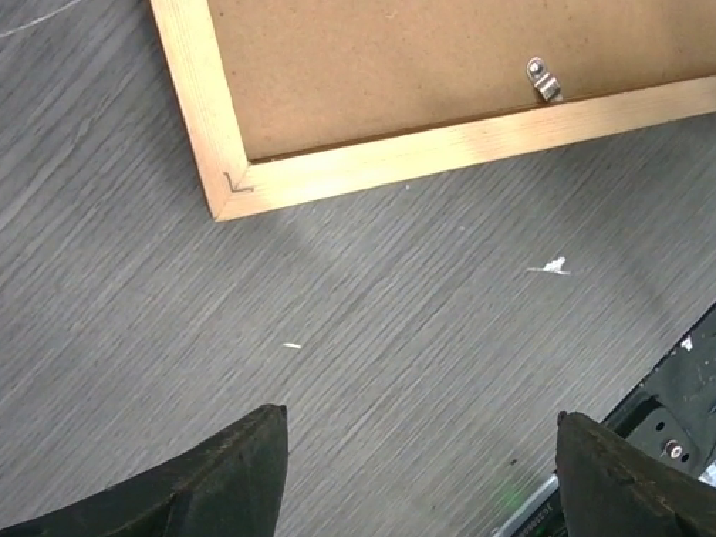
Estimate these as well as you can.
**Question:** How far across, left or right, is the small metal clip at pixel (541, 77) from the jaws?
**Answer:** Best guess: 4.4 centimeters to the right.

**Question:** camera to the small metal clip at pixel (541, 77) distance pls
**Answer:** Estimated at 22.5 centimeters.

